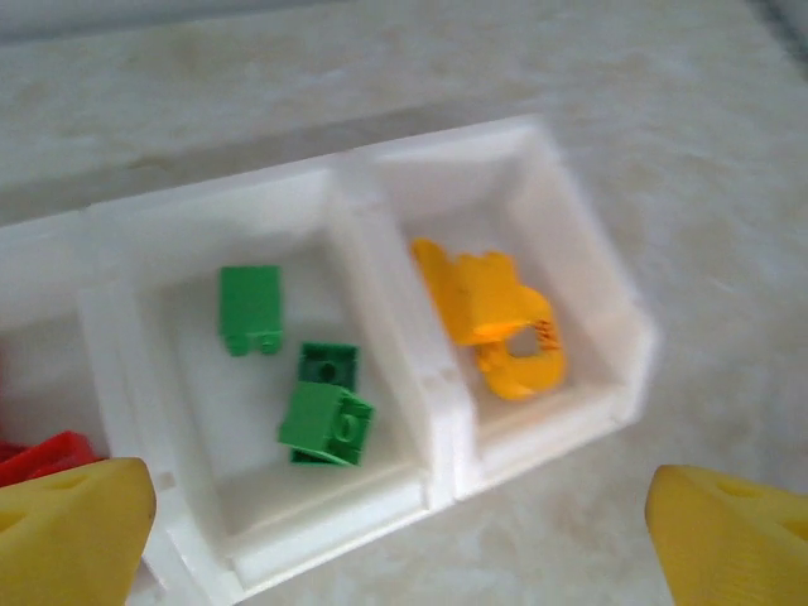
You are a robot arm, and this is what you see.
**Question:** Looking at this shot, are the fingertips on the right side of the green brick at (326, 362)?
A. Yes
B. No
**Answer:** A. Yes

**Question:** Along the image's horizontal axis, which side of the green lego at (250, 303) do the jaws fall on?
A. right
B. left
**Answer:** A. right

